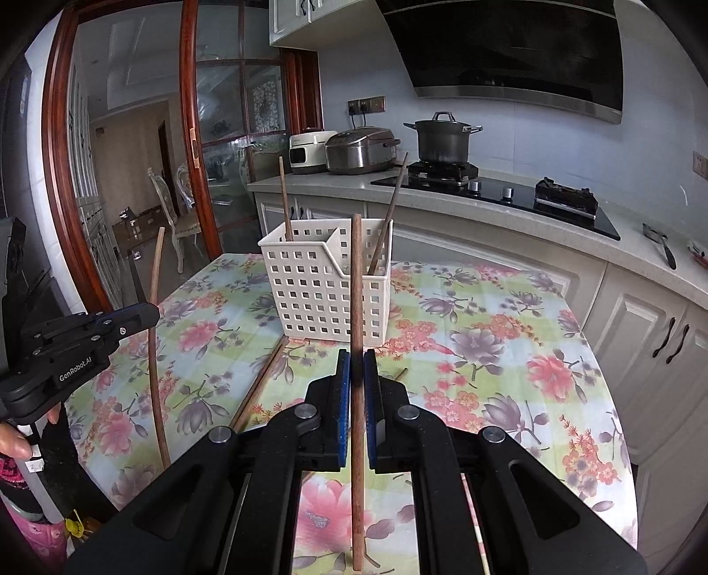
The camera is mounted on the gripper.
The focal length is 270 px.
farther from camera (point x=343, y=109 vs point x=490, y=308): Point x=343, y=109
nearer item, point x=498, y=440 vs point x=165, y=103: Point x=498, y=440
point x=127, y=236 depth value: 370.5 centimetres
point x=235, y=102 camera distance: 117.0 centimetres
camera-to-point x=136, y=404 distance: 26.5 centimetres
